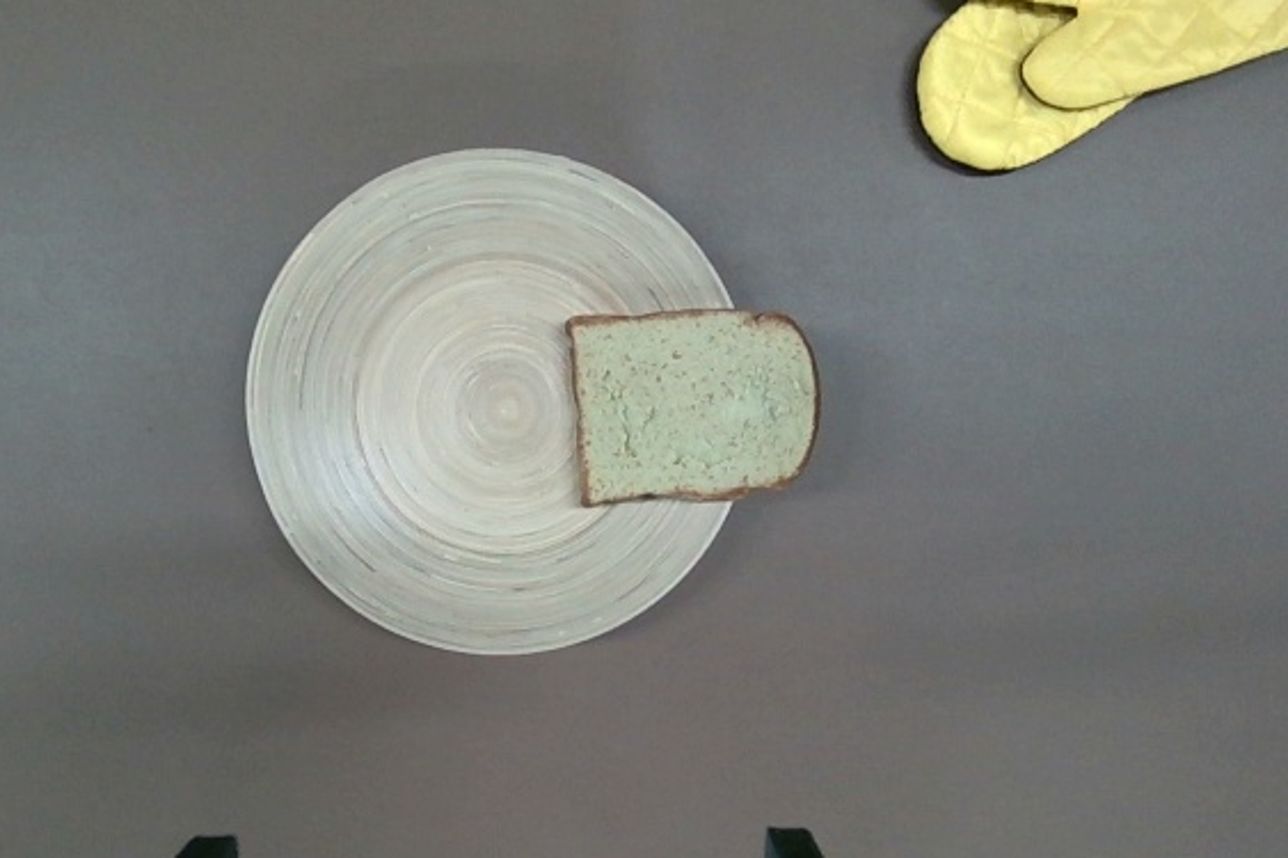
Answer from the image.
the bread width (real):
14.0 cm
spatial distance the plate at 410,410 to the bread at 701,399:
18.1 cm
the plate depth estimate:
55.8 cm
